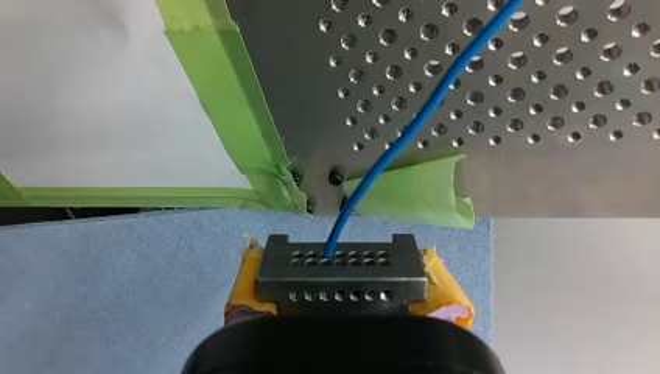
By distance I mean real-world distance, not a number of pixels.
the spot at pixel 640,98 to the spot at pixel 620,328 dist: 47 cm
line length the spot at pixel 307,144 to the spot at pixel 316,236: 11 cm
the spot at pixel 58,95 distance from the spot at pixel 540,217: 34 cm
